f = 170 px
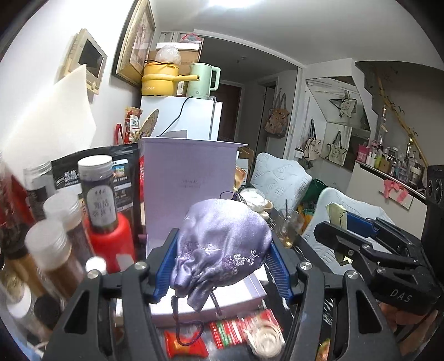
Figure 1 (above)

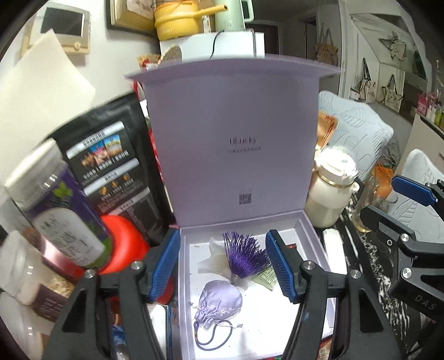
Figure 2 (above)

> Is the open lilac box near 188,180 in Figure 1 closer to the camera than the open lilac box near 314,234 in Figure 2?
no
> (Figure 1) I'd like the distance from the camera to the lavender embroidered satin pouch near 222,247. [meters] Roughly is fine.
0.1
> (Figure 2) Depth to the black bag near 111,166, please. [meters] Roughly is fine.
0.2
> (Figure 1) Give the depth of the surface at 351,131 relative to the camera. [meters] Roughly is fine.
2.0
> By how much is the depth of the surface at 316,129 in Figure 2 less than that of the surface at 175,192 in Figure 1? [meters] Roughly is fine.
0.2
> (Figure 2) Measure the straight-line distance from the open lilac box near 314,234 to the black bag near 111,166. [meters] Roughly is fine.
0.3
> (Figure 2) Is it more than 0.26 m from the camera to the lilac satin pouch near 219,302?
no
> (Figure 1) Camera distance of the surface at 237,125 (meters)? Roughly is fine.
3.8
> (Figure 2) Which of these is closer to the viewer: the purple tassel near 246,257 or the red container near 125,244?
red container
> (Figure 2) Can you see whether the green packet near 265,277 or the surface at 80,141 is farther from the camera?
green packet near 265,277
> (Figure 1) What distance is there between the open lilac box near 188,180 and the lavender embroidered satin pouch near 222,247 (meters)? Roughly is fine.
0.3
